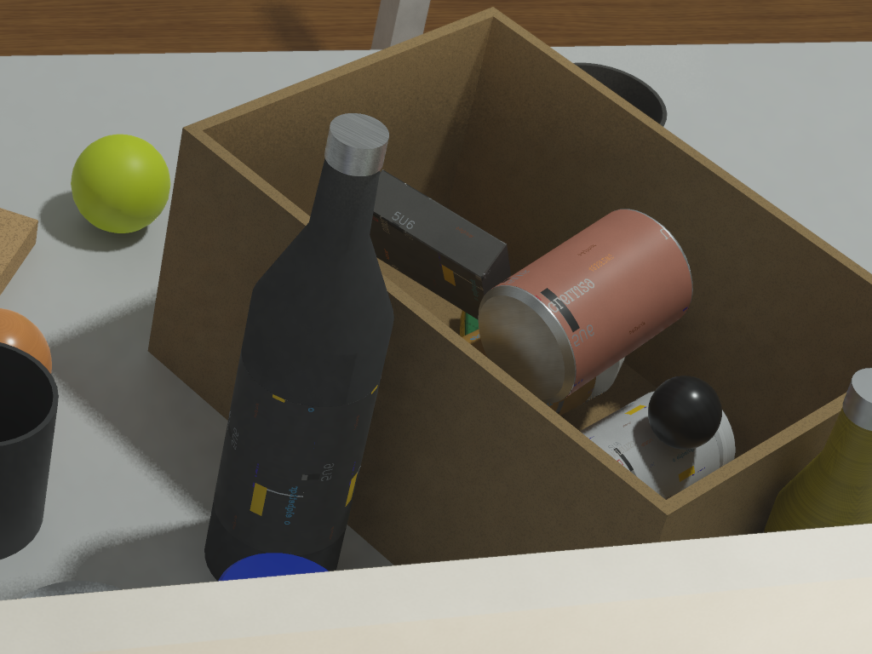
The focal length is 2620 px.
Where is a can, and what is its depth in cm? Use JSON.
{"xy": [586, 304], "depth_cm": 145.6}
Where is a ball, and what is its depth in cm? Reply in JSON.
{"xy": [685, 412], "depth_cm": 149.5}
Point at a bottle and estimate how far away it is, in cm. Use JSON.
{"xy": [308, 372], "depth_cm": 135.4}
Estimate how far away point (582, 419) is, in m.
1.631
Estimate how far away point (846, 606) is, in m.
0.730
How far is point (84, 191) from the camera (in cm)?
165.6
